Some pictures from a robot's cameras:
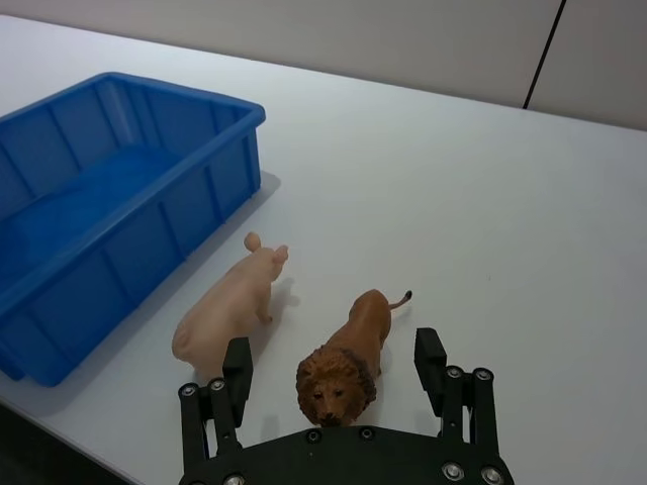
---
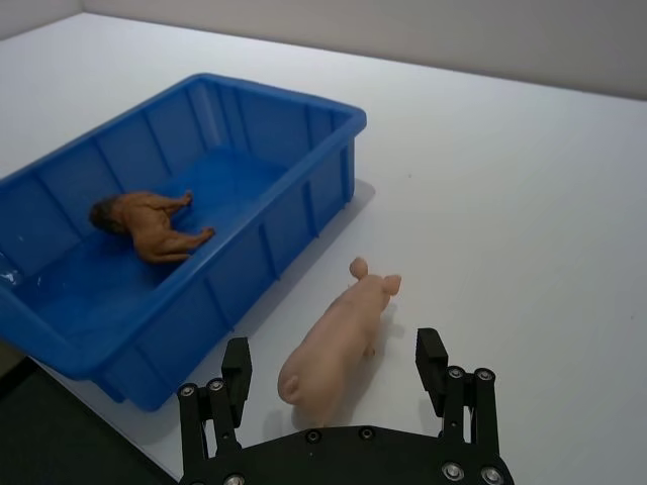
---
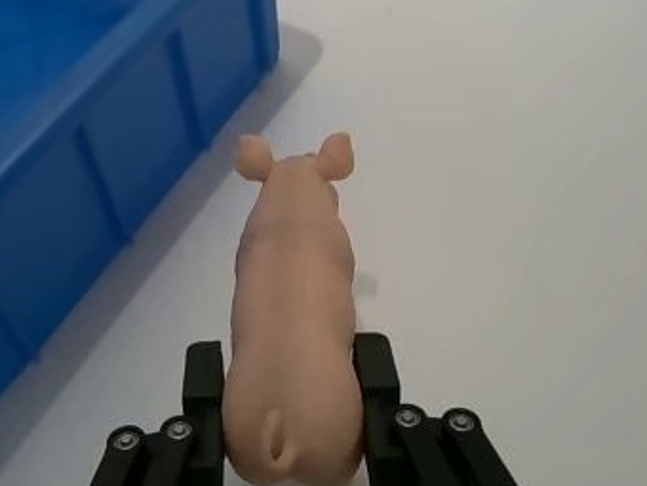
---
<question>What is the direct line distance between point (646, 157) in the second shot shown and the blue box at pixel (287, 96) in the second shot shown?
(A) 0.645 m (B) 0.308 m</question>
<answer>(B)</answer>
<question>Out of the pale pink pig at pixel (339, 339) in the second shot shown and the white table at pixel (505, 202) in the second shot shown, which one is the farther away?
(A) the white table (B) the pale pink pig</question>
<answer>(A)</answer>
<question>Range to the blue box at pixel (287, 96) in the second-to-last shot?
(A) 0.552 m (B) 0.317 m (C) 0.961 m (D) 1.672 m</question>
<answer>(B)</answer>
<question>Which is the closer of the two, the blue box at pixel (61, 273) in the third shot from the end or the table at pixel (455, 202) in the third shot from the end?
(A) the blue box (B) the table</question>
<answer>(A)</answer>
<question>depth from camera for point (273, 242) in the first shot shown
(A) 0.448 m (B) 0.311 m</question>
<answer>(B)</answer>
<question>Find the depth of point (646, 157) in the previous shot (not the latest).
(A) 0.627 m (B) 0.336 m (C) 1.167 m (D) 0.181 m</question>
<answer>(B)</answer>
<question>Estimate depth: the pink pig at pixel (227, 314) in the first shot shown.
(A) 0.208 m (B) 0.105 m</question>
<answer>(A)</answer>
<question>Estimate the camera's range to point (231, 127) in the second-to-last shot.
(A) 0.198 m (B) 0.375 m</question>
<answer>(B)</answer>
